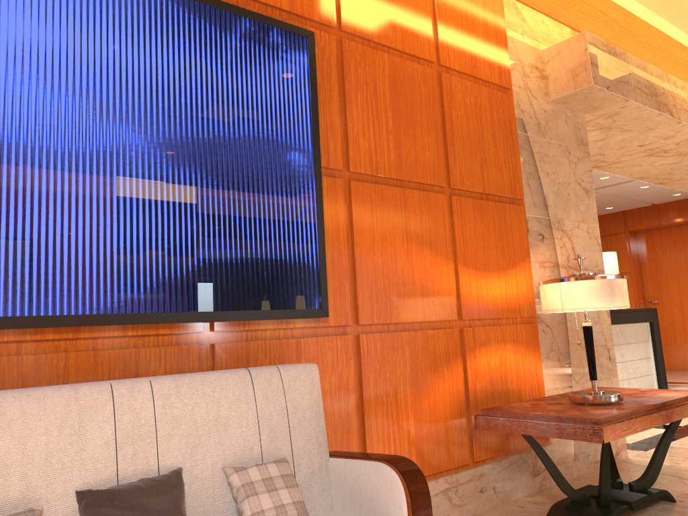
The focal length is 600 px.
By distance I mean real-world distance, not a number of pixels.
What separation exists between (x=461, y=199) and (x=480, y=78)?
0.93 meters

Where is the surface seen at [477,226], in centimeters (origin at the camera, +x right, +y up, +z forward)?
(84, 5, 373)

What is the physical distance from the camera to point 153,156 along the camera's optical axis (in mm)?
2403

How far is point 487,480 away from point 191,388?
2.13m

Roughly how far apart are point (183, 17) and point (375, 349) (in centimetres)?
182

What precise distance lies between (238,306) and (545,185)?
2.76 metres

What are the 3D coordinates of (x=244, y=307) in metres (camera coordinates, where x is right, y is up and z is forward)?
(-0.43, -0.31, 2.55)

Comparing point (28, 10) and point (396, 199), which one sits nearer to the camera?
point (28, 10)

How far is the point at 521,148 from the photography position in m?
4.26

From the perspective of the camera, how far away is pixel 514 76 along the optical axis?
4.36 meters

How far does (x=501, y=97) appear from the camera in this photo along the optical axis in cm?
413

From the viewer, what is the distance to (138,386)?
6.65 feet

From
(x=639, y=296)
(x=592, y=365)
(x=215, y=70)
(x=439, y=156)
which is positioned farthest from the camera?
(x=639, y=296)

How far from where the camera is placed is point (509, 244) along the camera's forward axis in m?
3.91

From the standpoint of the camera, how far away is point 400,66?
3.51m

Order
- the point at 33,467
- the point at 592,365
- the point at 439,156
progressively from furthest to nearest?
the point at 439,156
the point at 592,365
the point at 33,467

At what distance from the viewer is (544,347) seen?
4.05m

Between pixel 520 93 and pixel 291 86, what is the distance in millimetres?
2161

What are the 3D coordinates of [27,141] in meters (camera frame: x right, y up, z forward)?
(-1.12, 0.33, 2.12)

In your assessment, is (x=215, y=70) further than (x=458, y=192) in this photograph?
No

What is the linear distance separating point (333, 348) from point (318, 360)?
0.11m

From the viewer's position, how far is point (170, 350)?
2.37 m

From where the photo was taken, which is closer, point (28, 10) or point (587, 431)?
point (28, 10)
